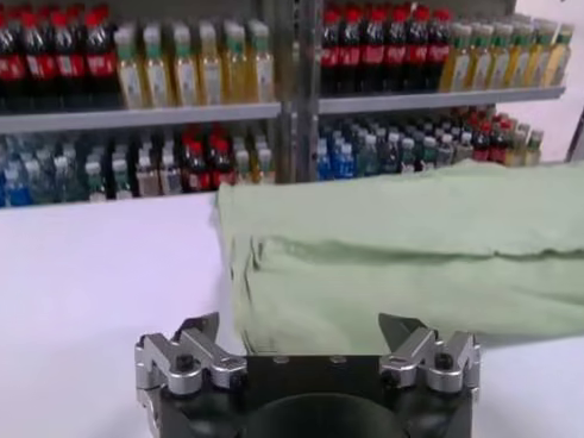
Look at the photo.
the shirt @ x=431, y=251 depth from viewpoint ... 37 cm
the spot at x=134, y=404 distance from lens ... 23 cm
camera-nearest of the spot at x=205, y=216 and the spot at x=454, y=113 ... the spot at x=205, y=216
